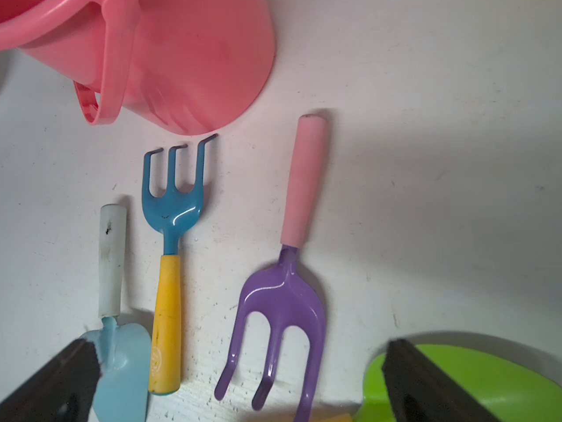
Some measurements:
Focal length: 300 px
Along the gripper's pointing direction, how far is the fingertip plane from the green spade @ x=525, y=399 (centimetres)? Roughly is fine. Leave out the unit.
4
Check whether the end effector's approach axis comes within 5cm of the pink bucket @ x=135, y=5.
No.
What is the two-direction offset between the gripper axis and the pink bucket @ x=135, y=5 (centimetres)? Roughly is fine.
left by 5 / up by 10
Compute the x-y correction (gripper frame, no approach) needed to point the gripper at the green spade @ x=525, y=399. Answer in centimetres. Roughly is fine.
right by 16 / down by 8
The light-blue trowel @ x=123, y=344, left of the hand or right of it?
left
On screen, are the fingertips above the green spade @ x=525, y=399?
Yes.
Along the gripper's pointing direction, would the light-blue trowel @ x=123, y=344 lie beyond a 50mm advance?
Yes.
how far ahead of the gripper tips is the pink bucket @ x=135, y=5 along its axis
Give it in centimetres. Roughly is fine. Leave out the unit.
9
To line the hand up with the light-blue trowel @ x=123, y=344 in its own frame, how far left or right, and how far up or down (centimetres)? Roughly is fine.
left by 10 / down by 14
